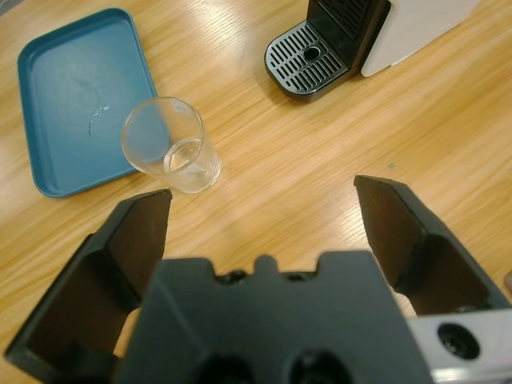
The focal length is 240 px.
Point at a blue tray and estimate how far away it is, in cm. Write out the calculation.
Location: (80, 97)
Edges: (23, 123), (153, 81)
Size in pixels = √((153 − 23)² + (123 − 81)²) = 137 px
Real size ≈ 17.3 cm
Distance = focal length × real size / size in pixels = 240 × 17.3 / 137 = 30.3 cm
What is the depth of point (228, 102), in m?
0.298
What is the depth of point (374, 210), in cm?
10.1
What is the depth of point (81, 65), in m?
0.311
